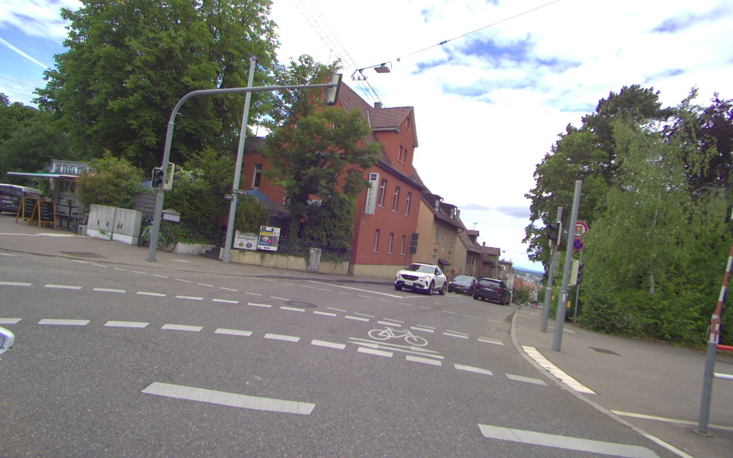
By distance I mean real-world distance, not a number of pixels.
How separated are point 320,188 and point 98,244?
29.4 ft

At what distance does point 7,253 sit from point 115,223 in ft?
19.6

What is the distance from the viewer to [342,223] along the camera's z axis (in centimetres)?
2150

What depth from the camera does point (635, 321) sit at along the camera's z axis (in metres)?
11.1

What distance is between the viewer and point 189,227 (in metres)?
16.3

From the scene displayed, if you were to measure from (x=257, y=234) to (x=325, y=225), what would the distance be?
173 inches

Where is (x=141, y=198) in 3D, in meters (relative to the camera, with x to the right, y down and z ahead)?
(-10.07, -1.76, 16.70)

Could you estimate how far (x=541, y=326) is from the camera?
11440mm

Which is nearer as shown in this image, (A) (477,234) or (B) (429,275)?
(B) (429,275)

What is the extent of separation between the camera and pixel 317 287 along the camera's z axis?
13.4 m

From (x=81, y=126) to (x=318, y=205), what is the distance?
15.0 metres

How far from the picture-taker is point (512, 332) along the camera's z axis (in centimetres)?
969

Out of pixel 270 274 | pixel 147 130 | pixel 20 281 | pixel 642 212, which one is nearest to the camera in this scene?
pixel 20 281

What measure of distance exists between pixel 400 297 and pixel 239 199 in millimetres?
9809

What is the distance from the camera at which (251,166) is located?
92.6ft

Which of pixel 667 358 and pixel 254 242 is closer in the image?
pixel 667 358

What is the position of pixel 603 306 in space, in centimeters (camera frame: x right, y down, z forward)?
(721, 199, 1156)

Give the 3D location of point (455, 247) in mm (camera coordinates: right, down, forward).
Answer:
(10690, 928, 46001)

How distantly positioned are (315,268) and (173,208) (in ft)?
22.7

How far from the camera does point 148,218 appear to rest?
648 inches

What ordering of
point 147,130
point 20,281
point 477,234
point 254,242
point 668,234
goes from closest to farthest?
point 20,281 < point 668,234 < point 254,242 < point 147,130 < point 477,234

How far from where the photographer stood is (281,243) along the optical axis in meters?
17.7

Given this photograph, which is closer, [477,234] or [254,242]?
[254,242]
